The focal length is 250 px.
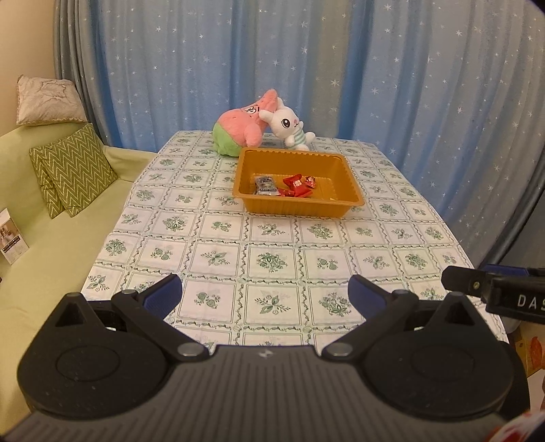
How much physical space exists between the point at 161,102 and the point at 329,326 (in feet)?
3.90

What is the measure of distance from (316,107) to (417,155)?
1.630 feet

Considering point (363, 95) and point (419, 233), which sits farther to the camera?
point (363, 95)

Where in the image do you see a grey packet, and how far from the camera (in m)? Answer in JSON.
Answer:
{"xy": [265, 185], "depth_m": 0.543}

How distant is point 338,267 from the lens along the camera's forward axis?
17.17 inches

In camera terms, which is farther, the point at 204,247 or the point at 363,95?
the point at 363,95

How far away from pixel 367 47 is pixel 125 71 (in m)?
1.16

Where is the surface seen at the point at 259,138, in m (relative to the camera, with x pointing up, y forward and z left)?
(0.206, 0.665, 0.017)

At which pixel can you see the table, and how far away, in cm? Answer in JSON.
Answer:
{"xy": [272, 258], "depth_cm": 44.7}

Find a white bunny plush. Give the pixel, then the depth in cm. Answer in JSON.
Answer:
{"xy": [290, 125], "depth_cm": 71.5}

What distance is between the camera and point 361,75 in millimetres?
842

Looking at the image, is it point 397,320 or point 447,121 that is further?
point 447,121

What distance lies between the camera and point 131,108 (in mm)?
1155

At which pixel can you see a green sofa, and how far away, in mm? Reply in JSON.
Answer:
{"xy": [51, 238], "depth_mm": 822}

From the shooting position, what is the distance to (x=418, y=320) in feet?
0.26

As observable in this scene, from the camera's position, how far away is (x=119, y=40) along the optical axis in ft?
2.99

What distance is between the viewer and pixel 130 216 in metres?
0.50

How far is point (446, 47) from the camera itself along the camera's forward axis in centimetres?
63.0

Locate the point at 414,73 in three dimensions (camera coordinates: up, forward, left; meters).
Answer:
(0.574, 0.780, -0.603)

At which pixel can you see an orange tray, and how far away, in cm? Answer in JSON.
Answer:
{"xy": [300, 205], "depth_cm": 51.4}

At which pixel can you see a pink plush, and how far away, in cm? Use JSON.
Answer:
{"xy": [242, 127], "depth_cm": 67.7}

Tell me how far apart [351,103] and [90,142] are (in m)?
1.26

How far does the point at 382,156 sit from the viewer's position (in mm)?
834
